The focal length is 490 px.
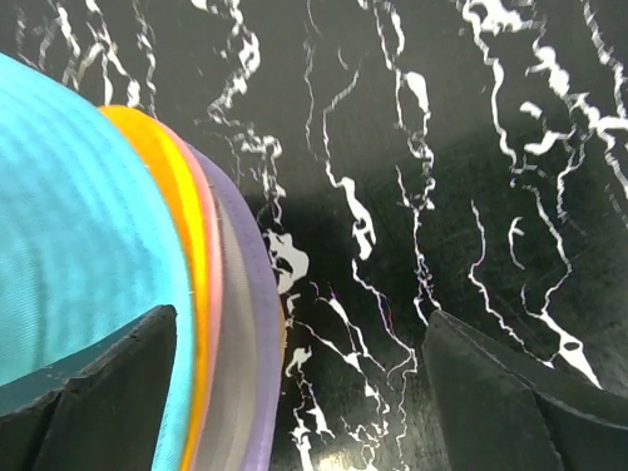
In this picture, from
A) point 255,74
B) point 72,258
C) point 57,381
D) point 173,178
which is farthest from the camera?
point 255,74

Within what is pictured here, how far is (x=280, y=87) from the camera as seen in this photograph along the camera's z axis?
335 mm

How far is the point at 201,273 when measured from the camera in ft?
0.578

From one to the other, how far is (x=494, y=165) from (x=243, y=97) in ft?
0.574

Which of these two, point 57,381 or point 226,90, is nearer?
point 57,381

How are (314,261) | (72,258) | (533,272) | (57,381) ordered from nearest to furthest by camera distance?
(57,381) < (72,258) < (533,272) < (314,261)

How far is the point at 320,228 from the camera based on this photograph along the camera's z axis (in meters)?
0.309

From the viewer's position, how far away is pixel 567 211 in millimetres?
257

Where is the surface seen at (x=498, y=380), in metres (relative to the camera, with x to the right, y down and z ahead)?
(0.036, 0.028, 0.094)

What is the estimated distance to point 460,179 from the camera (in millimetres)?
280

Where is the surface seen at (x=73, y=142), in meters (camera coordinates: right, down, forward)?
(-0.085, -0.033, 0.171)

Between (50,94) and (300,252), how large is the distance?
0.174 metres

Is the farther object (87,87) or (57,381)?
(87,87)

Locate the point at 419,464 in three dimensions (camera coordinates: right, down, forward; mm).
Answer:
(58, 127, 266)

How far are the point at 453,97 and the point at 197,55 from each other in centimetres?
19.2

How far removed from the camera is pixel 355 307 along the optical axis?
0.962 feet

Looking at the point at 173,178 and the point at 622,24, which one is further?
the point at 622,24

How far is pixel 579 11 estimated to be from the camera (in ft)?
0.881

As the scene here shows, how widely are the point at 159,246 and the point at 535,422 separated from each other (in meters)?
0.135

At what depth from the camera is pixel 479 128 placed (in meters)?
0.280

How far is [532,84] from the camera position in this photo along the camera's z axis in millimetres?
272

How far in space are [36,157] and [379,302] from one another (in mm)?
193

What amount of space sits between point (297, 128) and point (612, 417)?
278 mm
